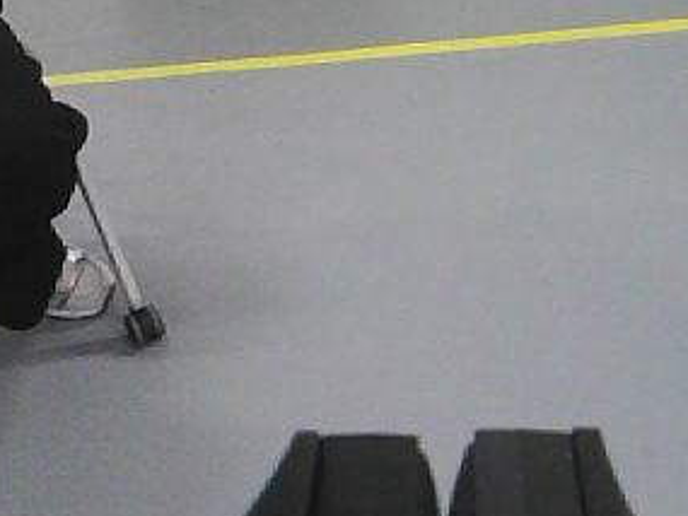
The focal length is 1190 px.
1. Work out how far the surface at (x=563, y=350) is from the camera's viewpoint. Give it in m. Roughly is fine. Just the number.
1.55
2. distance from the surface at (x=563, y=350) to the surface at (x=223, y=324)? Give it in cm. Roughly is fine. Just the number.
49
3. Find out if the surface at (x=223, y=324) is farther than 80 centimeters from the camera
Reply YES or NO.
YES
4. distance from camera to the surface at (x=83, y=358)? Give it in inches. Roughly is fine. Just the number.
68
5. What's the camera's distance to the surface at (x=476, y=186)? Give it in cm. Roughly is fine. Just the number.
194
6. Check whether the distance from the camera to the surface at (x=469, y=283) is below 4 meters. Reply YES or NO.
YES
